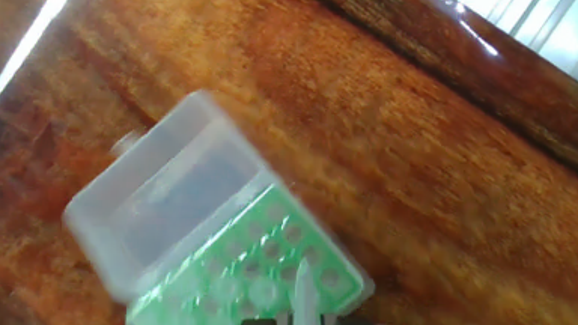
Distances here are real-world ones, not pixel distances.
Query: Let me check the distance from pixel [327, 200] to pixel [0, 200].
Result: 26.4 centimetres
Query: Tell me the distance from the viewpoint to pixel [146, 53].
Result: 55.2 centimetres
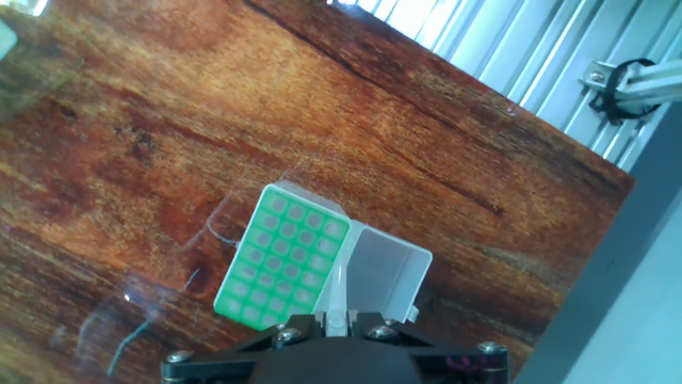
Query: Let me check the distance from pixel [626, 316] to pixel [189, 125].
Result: 64.5 centimetres
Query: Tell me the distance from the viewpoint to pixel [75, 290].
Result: 56.5 centimetres
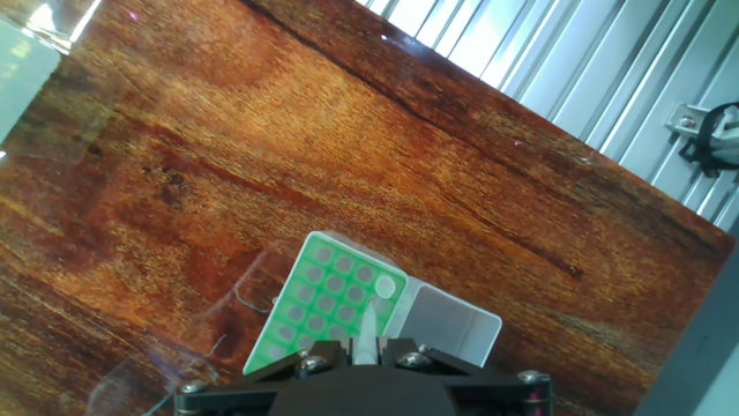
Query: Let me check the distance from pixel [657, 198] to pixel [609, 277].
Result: 9.7 centimetres
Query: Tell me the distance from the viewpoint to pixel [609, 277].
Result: 54.2 centimetres
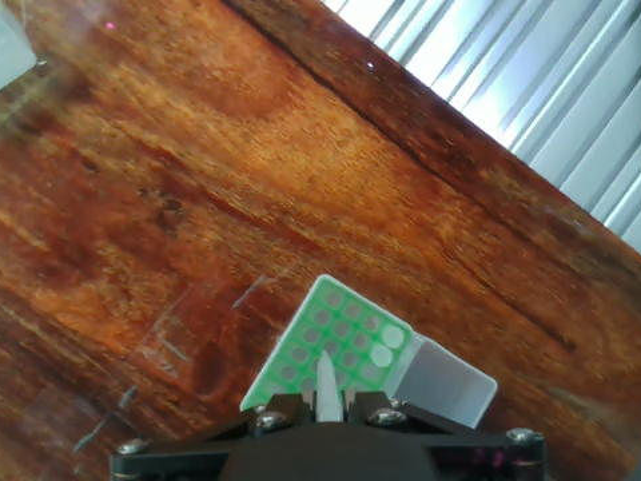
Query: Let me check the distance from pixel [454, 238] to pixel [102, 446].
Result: 39.7 centimetres
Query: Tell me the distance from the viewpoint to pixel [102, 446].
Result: 59.1 centimetres
